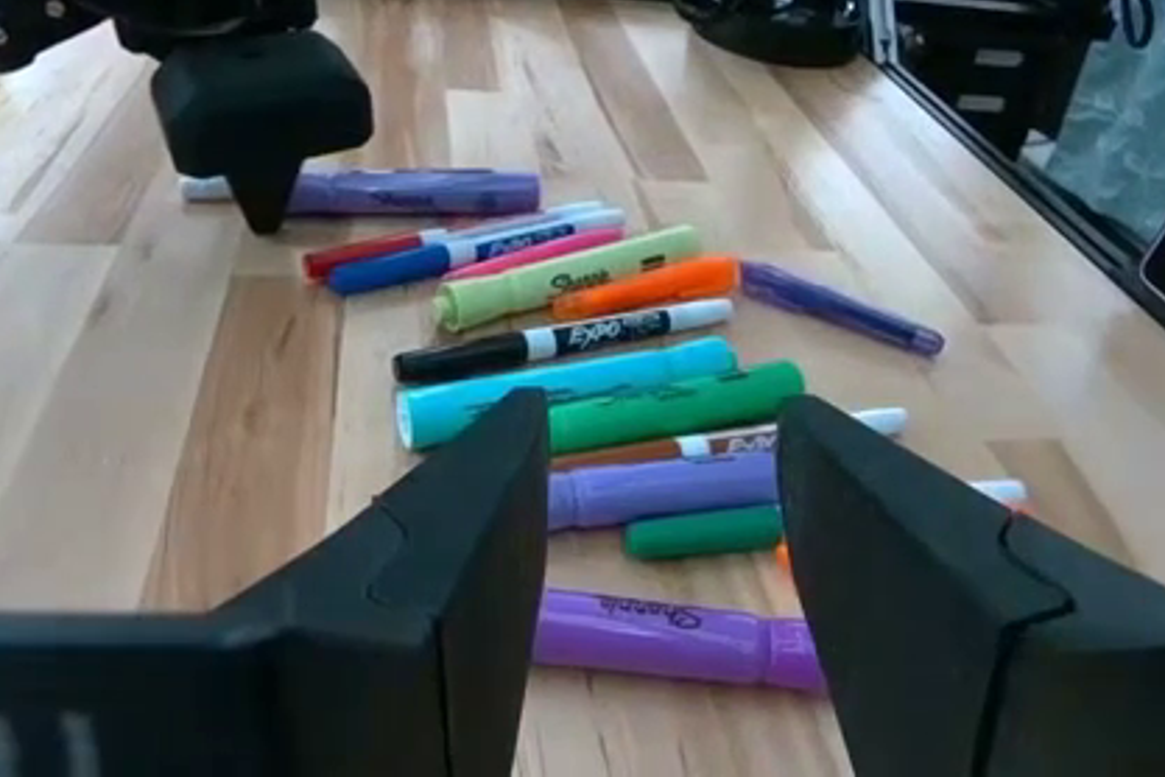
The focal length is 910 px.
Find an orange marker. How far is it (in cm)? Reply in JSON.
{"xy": [694, 278], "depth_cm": 38.2}
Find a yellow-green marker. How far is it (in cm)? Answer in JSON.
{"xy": [476, 300], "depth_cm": 34.4}
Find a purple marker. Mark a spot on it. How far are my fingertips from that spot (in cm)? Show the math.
Where the fingertips would meet: pixel (682, 442), depth ≈ 11.0 cm
Purple marker: pixel (602, 633), depth ≈ 23.0 cm
Forward = object depth - fingertip depth = 23.0 - 11.0 = 12.0 cm
Right of the fingertips ≈ -0.9 cm
Down from the fingertips ≈ 7.0 cm
Distance = √(forward² + right² + down²) = √(12.0² + (-0.9)² + 7.0²) = 13.9 cm
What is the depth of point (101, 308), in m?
0.33
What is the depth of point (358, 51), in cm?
56.7
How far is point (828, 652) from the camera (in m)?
0.09
